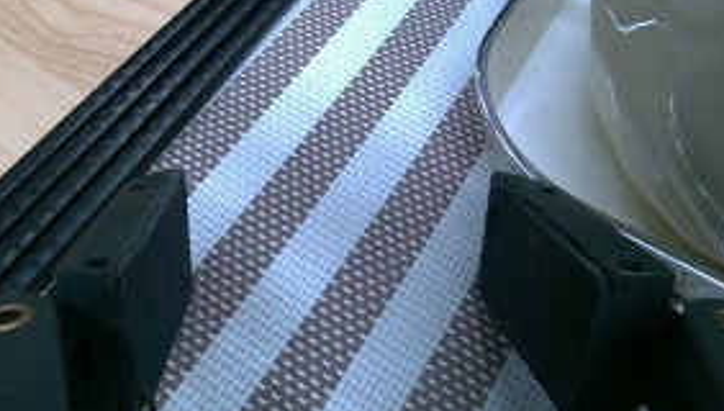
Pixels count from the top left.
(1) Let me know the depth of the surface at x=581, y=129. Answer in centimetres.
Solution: 12.9 centimetres, roughly.
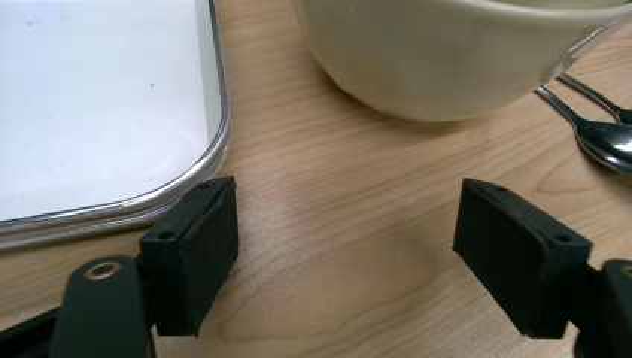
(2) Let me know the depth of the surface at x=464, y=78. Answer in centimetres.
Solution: 9.6 centimetres, roughly.
